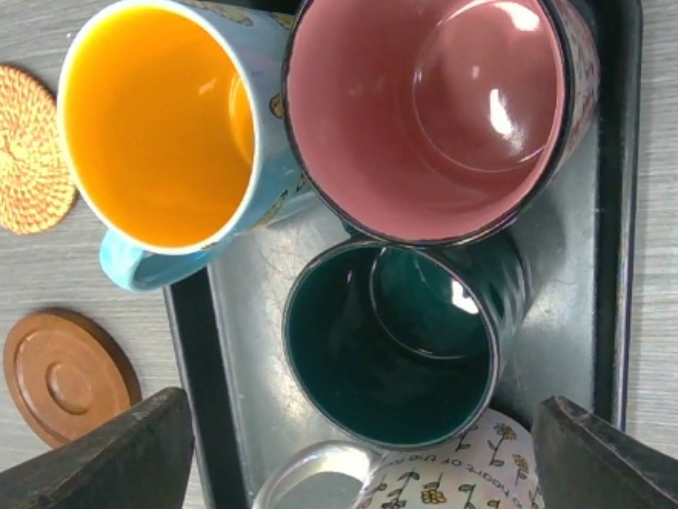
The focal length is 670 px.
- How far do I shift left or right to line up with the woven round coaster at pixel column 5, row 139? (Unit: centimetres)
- Around 21.8 centimetres to the left.
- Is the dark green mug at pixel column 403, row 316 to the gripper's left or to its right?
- Right, no doubt.
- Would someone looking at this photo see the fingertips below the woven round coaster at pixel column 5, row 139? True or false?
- True.
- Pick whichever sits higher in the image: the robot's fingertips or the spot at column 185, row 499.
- In the image, the robot's fingertips appear higher than the spot at column 185, row 499.
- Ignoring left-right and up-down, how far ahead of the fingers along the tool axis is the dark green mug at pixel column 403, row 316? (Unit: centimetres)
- Estimated 13.9 centimetres.
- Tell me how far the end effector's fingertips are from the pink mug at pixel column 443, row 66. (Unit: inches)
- Close to 7.6 inches.
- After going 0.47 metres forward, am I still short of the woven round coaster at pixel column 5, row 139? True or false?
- False.
